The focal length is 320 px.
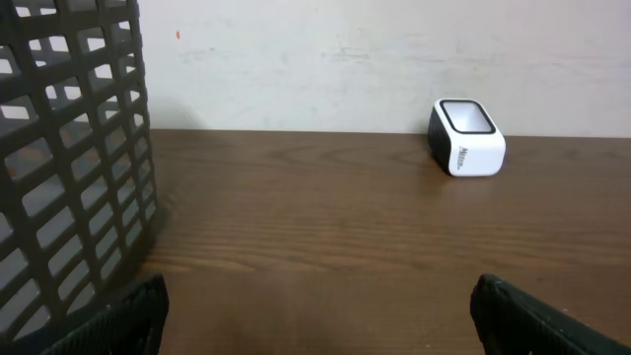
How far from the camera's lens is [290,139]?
58.3 cm

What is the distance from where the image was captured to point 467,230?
38.6cm

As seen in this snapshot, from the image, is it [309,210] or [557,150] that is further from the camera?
[557,150]

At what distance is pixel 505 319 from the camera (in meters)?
0.079

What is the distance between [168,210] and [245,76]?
0.831 ft

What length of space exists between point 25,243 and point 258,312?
6.88 inches

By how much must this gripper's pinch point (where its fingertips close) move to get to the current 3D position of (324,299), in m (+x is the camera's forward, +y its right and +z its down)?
(0.201, 0.008, 0.078)

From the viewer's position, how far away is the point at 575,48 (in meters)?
0.547

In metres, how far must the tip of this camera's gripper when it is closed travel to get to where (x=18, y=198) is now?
0.163

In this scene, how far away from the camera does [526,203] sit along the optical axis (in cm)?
43.7

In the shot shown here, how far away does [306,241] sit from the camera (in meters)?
0.360

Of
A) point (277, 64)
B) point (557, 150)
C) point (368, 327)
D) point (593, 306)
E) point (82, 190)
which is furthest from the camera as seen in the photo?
point (557, 150)

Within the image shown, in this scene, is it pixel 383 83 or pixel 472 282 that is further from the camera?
pixel 383 83

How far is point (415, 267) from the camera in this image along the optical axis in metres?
0.332

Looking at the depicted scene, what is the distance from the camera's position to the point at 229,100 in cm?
54.7

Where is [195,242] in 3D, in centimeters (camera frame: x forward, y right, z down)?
(35.2, -13.5, 7.0)

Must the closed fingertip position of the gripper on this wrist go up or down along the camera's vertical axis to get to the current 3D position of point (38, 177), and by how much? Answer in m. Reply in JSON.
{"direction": "up", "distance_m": 0.034}

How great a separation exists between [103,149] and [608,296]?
0.463m

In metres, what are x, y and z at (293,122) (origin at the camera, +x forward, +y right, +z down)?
(0.579, -0.044, -0.100)

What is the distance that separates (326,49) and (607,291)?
46.4 cm

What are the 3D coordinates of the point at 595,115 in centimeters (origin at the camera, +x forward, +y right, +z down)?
(62.0, 54.5, -12.2)

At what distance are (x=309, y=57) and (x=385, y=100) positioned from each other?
0.510ft

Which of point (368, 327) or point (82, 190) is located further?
point (368, 327)

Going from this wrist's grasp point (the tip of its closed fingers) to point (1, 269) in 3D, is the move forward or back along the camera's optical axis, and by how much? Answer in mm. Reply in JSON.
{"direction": "forward", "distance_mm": 65}

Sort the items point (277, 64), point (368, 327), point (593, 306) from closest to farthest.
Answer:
point (368, 327)
point (593, 306)
point (277, 64)

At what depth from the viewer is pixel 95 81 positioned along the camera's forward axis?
21.0 cm

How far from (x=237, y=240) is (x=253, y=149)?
0.738ft
